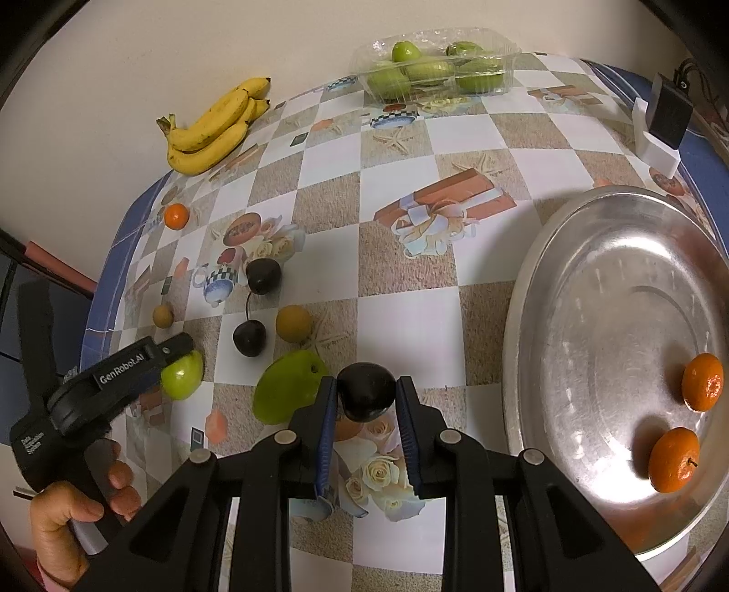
Assess if the spot at pixel (500, 411) is at a larger distance from the camera than the spot at pixel (232, 313). Answer yes or no.

no

Assess if the spot at pixel (385, 272) is at a larger distance from the camera than the spot at pixel (538, 294). Answer yes or no.

yes

Assess if the spot at pixel (220, 288) is at a larger distance from the camera than the spot at pixel (433, 178). Answer yes or no.

yes

